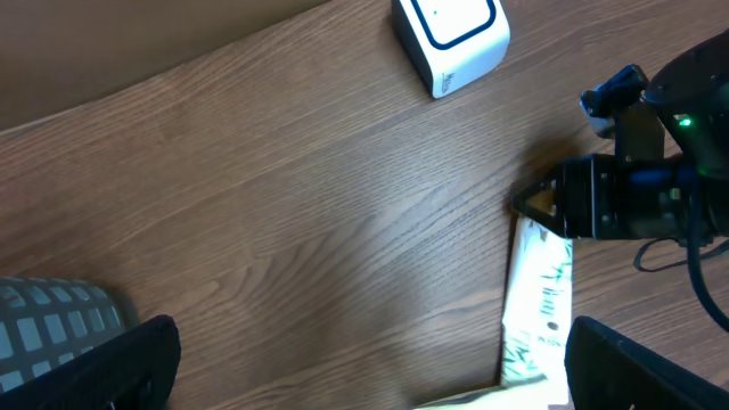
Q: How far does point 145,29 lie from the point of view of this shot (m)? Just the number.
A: 0.391
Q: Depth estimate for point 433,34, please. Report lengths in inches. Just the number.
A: 14.1
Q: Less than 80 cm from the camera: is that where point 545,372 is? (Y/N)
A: Y
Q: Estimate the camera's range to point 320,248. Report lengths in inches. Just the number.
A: 16.0
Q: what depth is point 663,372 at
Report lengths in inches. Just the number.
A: 2.5
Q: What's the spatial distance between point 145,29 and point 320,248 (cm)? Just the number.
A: 30.0
